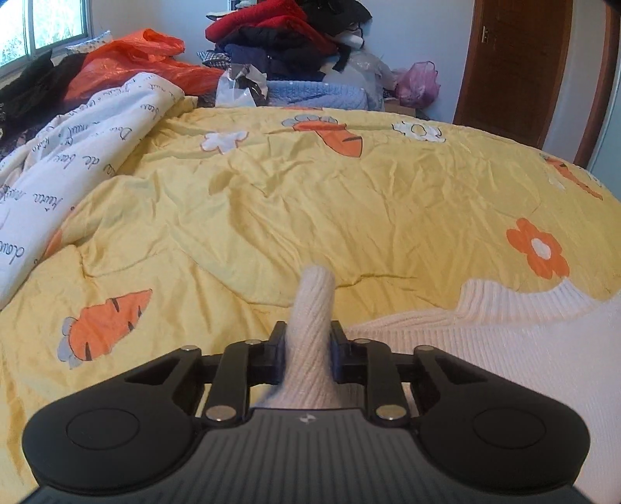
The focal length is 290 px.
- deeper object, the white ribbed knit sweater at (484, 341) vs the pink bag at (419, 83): the pink bag
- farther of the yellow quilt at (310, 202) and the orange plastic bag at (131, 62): the orange plastic bag
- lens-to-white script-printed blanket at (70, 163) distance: 244 millimeters
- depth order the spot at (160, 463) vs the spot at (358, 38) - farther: the spot at (358, 38)
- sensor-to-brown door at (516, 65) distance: 1393 millimeters
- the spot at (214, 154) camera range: 334 millimeters
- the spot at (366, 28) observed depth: 1541 millimeters
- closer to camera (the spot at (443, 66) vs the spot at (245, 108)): the spot at (245, 108)
